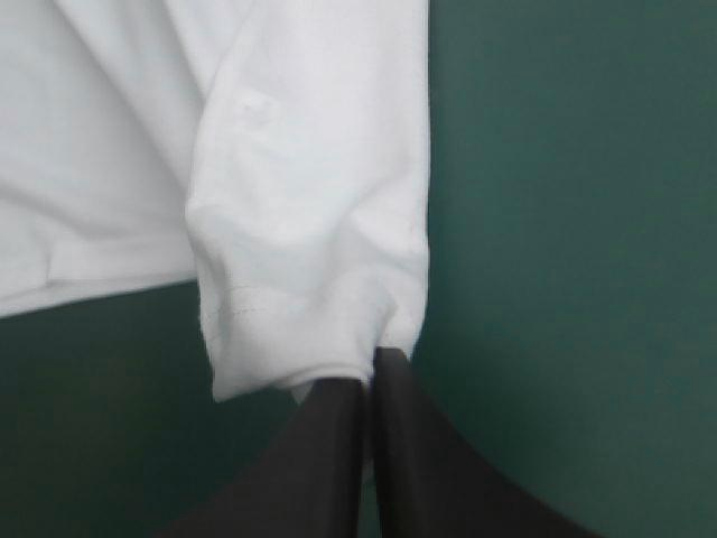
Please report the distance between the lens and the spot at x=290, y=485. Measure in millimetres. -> Approximately 70 mm
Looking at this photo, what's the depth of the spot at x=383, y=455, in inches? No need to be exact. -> Approximately 4 in
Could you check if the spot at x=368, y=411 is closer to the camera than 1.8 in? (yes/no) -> No
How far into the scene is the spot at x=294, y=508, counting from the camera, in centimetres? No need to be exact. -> Approximately 6 cm
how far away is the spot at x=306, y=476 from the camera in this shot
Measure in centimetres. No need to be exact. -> Approximately 7 cm
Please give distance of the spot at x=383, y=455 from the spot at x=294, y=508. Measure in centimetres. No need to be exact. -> Approximately 3 cm
